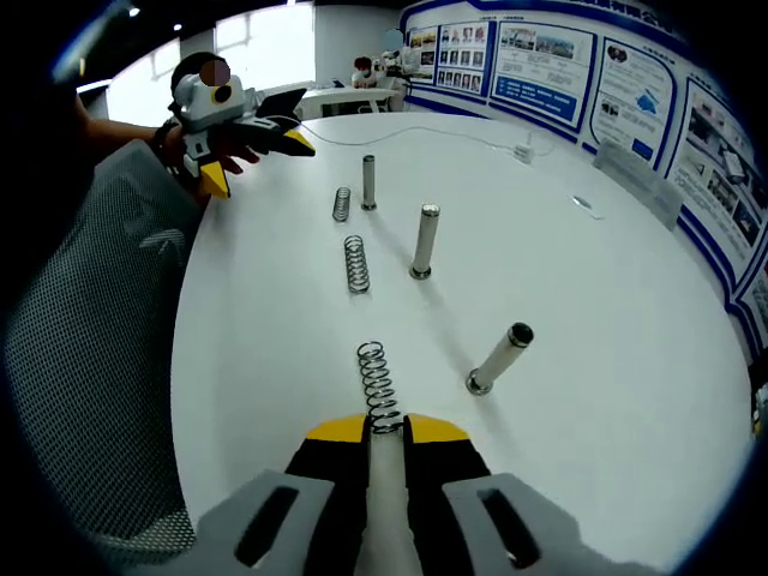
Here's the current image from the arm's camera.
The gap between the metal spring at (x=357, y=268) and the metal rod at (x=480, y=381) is 91 millimeters.
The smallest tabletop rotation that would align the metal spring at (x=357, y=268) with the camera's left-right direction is 80°.
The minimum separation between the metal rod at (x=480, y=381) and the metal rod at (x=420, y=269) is 80 millimeters.
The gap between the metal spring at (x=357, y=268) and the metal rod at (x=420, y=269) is 33 millimeters.
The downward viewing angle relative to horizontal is 48°.
